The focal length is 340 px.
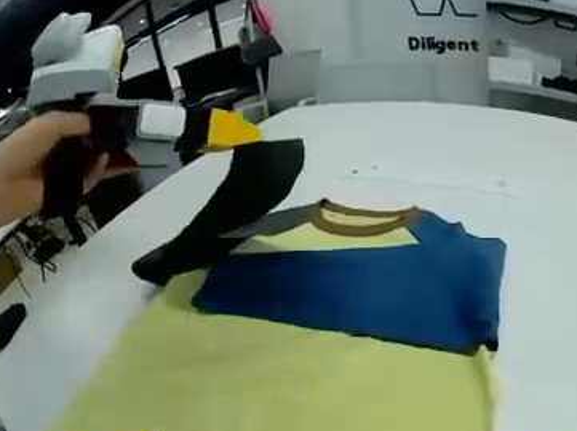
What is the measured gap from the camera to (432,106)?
0.926 m

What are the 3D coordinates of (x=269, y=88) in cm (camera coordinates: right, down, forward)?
(-16.9, -98.1, 246.3)

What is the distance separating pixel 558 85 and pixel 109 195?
3299mm

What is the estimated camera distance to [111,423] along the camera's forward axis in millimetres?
227

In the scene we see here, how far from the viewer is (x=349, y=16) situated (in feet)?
7.275

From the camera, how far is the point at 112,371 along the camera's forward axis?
0.928ft

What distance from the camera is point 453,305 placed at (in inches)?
9.81

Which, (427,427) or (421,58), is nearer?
(427,427)

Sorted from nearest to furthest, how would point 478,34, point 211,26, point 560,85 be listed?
1. point 560,85
2. point 478,34
3. point 211,26

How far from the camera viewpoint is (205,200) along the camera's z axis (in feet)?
1.947

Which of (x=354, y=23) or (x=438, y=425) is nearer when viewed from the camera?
(x=438, y=425)

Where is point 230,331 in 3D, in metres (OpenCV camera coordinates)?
(-0.055, 0.104, 0.293)

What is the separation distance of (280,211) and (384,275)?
0.202 metres

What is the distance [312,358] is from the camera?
24.5 centimetres

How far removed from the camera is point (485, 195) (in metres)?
0.408

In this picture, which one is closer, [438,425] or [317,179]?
[438,425]

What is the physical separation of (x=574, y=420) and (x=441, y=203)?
31.5cm

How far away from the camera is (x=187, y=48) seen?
369.4 centimetres

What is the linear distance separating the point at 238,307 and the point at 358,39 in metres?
2.648

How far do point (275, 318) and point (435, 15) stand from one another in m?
2.651

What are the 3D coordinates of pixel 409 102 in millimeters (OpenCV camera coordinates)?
(367, -376, 991)

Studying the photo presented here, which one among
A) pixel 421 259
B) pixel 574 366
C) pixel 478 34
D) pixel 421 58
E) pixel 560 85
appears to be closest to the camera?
pixel 574 366

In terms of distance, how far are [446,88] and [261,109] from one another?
1411 millimetres
